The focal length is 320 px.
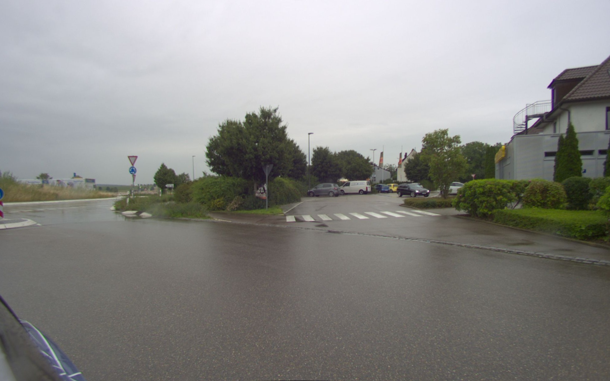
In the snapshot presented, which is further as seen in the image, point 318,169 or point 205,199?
point 318,169

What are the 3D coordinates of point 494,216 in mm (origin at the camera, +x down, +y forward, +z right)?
(928, 11279, 6919)

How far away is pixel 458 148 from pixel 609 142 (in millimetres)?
8088

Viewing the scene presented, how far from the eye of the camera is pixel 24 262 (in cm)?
697

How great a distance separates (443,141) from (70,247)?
17083mm

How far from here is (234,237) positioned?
9.70 metres

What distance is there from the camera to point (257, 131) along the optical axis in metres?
19.2

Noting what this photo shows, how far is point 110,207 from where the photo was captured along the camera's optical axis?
81.0 ft

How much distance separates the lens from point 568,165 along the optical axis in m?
15.4

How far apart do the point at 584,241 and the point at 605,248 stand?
50 cm

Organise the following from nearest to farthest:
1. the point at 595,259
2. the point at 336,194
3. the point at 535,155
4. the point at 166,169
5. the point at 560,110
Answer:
the point at 595,259 < the point at 535,155 < the point at 560,110 < the point at 336,194 < the point at 166,169

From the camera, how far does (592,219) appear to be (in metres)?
8.30

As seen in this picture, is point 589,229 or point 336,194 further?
point 336,194

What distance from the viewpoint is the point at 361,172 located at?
50.7m

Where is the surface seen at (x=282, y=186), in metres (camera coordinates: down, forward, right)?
(-0.24, 24.67, -1.36)

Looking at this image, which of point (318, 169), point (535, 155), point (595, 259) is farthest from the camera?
point (318, 169)

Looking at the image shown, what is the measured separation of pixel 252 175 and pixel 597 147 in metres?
19.3

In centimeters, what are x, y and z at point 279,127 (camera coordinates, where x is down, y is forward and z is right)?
(-368, 1944, -130)

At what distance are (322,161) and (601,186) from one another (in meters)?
36.1

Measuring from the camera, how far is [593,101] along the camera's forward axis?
20961 mm

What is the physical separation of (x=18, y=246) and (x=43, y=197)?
2788 centimetres

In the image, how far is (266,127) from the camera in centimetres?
2046

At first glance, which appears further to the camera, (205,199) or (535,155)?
(205,199)
